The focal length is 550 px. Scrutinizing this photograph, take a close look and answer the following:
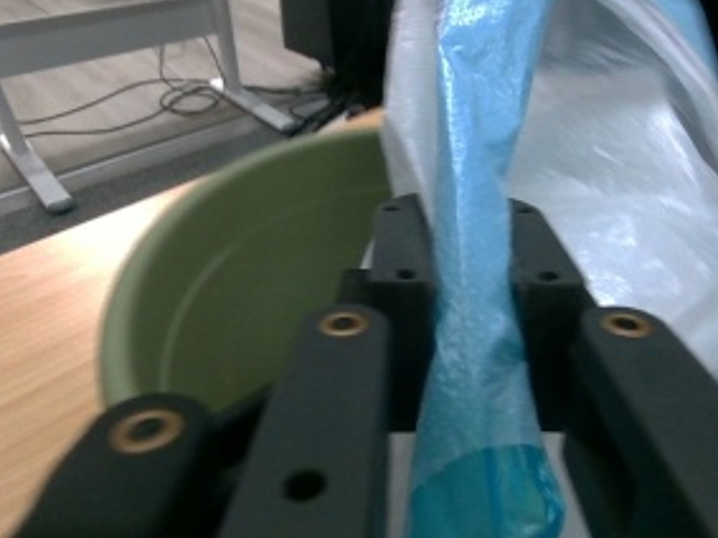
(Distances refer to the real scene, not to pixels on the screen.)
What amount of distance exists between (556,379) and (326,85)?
92.34 inches

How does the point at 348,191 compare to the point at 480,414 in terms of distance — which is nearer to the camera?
the point at 480,414

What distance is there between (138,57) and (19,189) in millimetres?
1036

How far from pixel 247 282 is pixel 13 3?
3426 millimetres

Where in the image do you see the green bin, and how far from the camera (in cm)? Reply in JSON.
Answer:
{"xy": [224, 295], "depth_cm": 23.8}

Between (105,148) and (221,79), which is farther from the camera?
(221,79)

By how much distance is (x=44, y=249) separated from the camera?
50.9 centimetres

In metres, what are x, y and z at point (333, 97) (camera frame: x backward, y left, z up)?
(-2.151, 0.093, 0.666)

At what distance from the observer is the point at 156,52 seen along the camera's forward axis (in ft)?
8.16

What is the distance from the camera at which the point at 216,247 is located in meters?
0.23

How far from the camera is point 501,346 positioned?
3.24 inches

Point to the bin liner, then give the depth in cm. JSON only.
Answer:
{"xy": [480, 336], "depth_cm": 8.3}

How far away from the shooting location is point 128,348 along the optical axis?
6.39 inches

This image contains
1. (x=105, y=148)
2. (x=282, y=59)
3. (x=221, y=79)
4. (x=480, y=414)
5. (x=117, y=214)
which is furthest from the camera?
(x=282, y=59)

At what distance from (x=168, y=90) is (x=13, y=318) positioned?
1.97 m

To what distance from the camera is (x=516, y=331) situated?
3.27 inches

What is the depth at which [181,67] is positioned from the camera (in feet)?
7.73

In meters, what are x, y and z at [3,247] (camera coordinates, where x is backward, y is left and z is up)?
(-1.499, 0.895, 0.056)

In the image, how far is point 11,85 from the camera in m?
2.21
